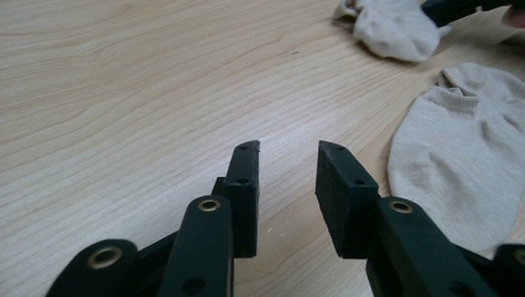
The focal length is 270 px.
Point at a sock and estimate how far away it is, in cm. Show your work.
Position in the image: (396, 30)
Endpoints: (353, 30), (438, 30)
Size in the image = 438 - 353 = 85 px
True size ≈ 7.6 cm
Depth = focal length * true size / size in the image = 270 * 7.6 / 85 = 24.1 cm
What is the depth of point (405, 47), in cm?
22.6
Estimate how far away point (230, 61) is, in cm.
20.6
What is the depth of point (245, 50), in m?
0.215
